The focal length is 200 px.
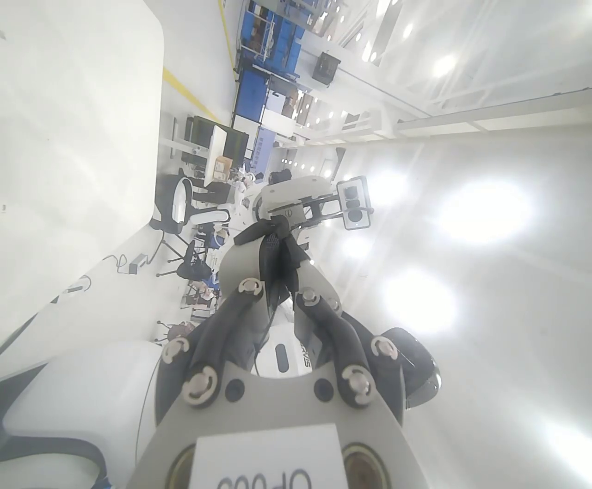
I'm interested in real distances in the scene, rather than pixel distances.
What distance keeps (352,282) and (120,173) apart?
5.369 metres

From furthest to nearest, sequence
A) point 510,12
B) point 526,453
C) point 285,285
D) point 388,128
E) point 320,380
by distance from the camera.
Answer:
1. point 388,128
2. point 510,12
3. point 526,453
4. point 285,285
5. point 320,380

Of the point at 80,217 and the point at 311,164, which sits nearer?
the point at 80,217

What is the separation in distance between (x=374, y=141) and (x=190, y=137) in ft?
16.603

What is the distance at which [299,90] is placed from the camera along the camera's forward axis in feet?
17.879

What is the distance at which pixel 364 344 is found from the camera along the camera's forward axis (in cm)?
7.7

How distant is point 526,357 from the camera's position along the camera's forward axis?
284.1 cm

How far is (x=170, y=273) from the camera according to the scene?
11.640ft

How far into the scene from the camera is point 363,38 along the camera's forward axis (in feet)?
16.256

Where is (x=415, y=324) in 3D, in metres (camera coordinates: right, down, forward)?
(2.519, 1.572, 3.969)

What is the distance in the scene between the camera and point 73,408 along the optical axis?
0.355 m

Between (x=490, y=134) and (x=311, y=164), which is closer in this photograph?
(x=490, y=134)

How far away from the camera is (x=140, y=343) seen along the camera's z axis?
1.598ft

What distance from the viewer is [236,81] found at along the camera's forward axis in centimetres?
509.7

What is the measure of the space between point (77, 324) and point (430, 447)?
18.066 feet

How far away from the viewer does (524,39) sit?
2915mm

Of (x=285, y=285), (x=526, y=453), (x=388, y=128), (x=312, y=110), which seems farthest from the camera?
(x=312, y=110)

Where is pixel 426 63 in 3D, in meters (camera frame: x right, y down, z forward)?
(3.004, -3.815, 4.376)

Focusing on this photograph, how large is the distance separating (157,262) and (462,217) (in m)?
5.180

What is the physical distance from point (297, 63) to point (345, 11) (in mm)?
1641

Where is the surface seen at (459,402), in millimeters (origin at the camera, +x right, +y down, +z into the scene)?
(2876, 2621, 3399)

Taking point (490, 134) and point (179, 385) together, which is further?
point (490, 134)

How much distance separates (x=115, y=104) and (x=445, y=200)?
4.956 metres
